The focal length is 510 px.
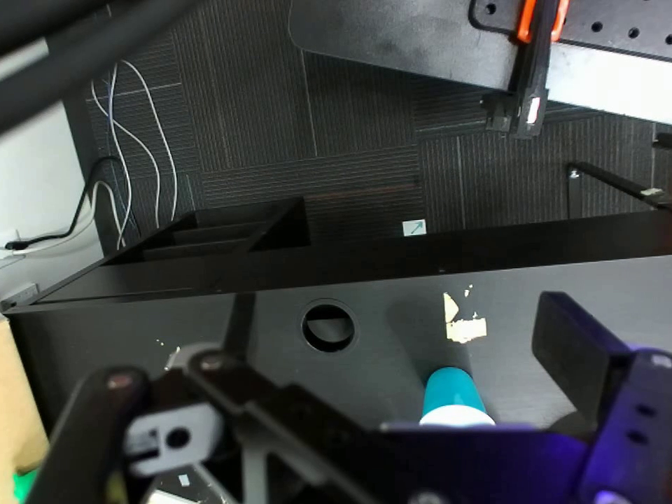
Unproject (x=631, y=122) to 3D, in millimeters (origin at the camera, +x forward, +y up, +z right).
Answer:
(1311, 317, 716)

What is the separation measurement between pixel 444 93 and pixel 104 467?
1.36m

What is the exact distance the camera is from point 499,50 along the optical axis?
0.61 metres

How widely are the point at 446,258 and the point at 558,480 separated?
2.088 ft

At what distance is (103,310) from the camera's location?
75.0 centimetres

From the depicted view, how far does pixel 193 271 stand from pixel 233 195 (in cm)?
68.5

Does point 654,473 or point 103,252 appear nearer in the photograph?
point 654,473

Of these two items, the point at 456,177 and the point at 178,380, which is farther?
the point at 456,177

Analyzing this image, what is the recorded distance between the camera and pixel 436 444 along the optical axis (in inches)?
3.69

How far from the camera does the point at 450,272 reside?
0.67 m

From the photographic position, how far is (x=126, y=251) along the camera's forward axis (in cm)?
106.5

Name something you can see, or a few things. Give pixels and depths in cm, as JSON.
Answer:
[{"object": "blue cup", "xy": [452, 392], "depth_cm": 62.7}]

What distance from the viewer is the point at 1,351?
763 millimetres

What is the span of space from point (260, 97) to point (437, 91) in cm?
46.6

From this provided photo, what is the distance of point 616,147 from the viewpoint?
133.0 cm

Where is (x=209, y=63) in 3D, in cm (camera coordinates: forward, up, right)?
(137.2, 51.2, -34.4)

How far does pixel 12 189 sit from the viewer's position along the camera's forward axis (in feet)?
4.05

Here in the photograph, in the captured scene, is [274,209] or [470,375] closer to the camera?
[470,375]
